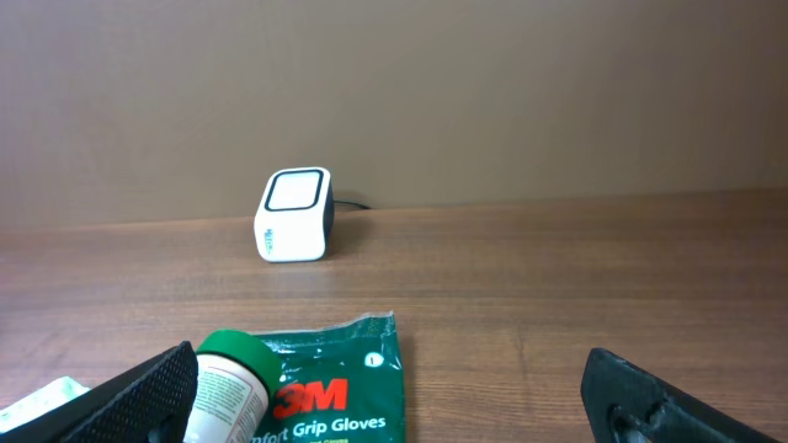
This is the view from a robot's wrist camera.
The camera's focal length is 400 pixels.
Suppose the jar is slid to the right in the camera's view while the gripper stays still. Relative to the gripper, is the jar moving toward it or away from it?
Toward it
Compared with panning left, does panning the camera right carry less or more chance of the jar blocking the middle of the view?
Less
To centre the green ribbed plastic lid in a zoomed-in view, which direction should the view window pan, right or left?
Left
